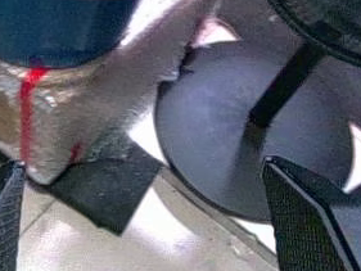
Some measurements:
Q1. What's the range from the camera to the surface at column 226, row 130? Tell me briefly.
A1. Roughly 86.9 centimeters.

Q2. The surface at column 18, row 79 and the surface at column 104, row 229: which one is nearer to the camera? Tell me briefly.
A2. Going with the surface at column 18, row 79.

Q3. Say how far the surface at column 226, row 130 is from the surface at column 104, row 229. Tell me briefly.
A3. Just about 25.3 centimeters.

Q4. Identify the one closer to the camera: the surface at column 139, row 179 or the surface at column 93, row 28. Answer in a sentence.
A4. The surface at column 93, row 28 is closest.

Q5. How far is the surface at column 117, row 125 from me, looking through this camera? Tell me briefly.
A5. Close to 79.5 centimeters.

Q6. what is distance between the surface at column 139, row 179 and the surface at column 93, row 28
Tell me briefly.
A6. Looks like 34.8 centimeters.

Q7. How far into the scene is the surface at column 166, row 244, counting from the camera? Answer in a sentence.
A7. The surface at column 166, row 244 sits about 81.3 centimeters away.

